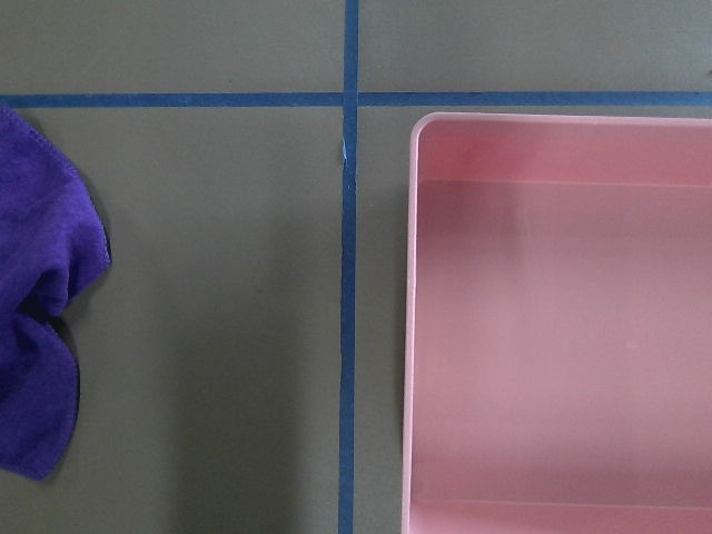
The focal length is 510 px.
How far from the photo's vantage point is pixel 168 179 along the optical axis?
0.372 metres

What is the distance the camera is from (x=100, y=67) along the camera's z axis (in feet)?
1.243

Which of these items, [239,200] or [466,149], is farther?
[239,200]

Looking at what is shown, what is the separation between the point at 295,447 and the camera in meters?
0.357

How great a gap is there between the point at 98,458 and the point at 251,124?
10.29 inches

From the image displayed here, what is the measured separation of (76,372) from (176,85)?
0.217 meters

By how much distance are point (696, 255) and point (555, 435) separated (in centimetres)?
15.6

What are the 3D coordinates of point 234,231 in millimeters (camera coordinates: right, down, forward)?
(-88, -24, 368)

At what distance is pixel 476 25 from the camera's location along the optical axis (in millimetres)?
373

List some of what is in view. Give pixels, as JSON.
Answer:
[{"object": "empty pink bin", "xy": [415, 334]}]

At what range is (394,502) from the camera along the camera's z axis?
0.352 meters

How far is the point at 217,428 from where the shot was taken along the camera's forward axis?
359 millimetres

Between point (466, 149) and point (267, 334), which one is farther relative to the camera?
point (267, 334)

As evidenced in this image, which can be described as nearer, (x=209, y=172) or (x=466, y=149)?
(x=466, y=149)

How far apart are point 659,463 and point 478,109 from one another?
10.70 inches

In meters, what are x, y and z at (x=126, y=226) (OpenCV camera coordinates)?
(-0.167, -0.028, 0.371)

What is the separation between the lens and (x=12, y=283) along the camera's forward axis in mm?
326

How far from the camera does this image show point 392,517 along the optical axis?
35.1cm
